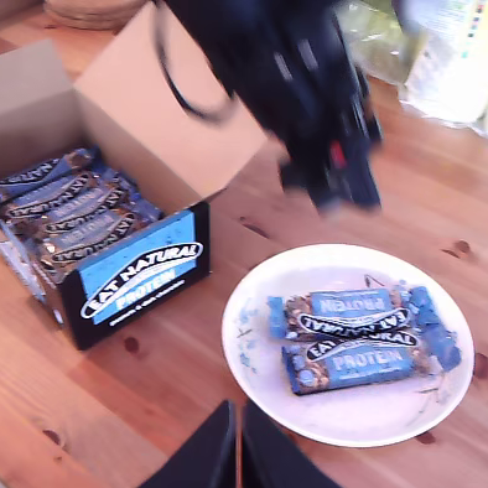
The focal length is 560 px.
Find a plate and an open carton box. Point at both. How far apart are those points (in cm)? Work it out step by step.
Plate: pixel (252, 341), depth ≈ 46.4 cm
Open carton box: pixel (139, 279), depth ≈ 45.7 cm
Difference in the image plane ≈ 10.6 cm
Depth difference = 46.4 - 45.7 = 0.7 cm
Distance = sqrt(difference in the image plane^2 + depth difference^2) = sqrt(10.6^2 + 0.7^2) = 10.6 cm
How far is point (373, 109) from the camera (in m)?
0.71
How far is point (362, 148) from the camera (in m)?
0.31
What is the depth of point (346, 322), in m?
0.45
